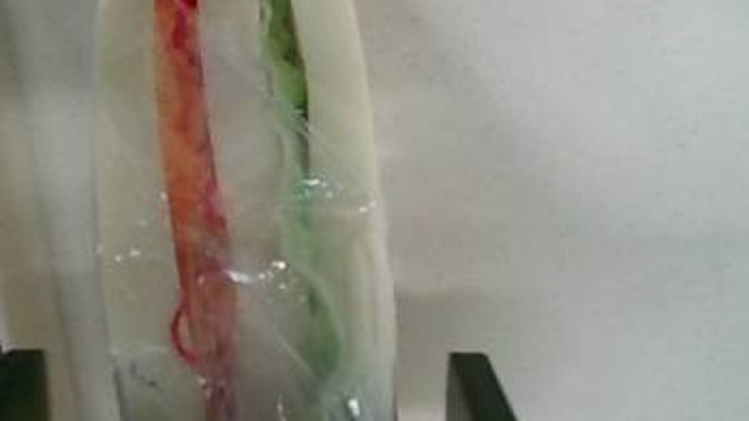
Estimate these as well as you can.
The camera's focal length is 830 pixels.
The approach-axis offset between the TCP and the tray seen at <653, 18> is 0.8in.
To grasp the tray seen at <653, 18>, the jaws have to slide right.
